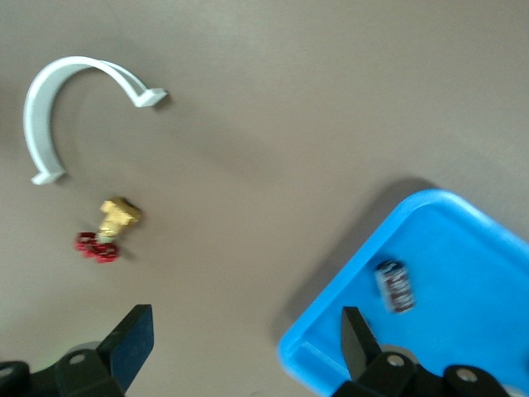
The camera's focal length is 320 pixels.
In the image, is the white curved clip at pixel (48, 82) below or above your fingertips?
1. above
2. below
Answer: 1.
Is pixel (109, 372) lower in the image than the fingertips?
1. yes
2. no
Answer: 1.
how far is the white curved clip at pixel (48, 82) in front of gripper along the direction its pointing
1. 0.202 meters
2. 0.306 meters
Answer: 1.
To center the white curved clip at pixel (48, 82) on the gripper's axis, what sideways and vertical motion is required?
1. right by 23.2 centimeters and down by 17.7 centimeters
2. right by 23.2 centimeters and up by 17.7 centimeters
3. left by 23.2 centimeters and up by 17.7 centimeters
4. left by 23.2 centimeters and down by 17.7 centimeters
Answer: 3.
